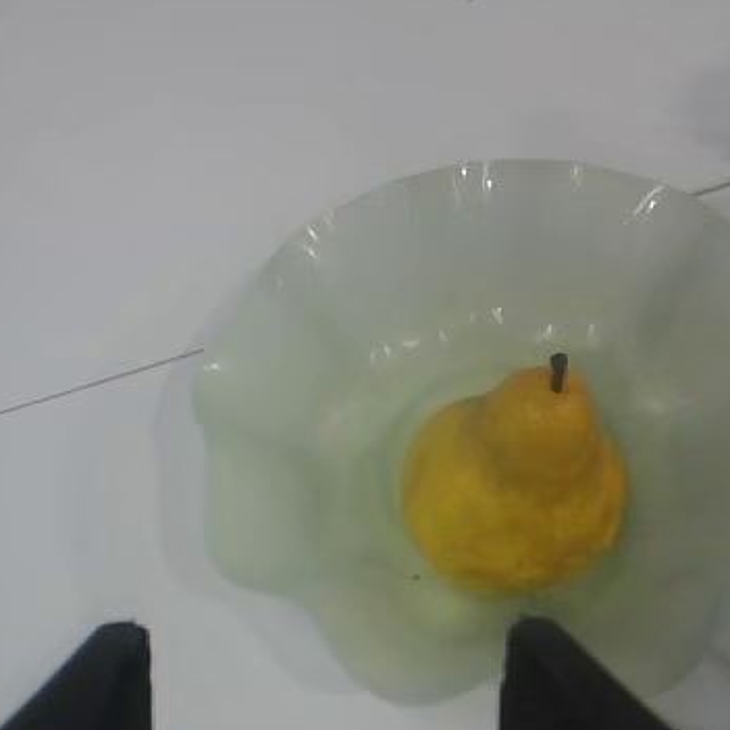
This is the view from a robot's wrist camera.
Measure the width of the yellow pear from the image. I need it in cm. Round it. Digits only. 7
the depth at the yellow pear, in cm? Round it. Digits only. 32
